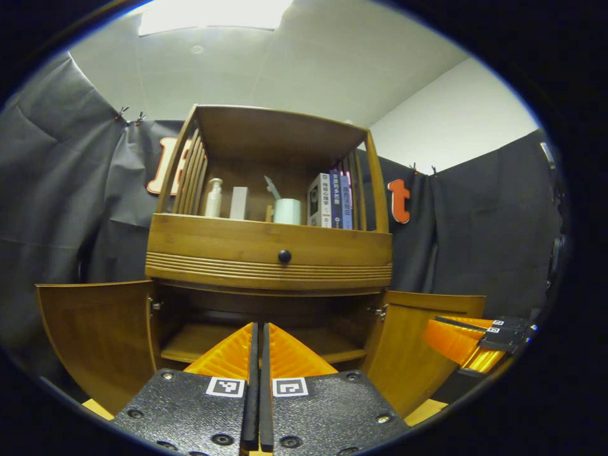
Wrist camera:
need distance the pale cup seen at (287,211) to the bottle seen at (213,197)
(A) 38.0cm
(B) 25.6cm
(B)

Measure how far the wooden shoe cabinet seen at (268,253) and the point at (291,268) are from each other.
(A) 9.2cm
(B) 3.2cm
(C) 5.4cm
(C)

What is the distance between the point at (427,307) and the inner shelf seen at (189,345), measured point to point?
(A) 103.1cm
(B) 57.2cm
(B)

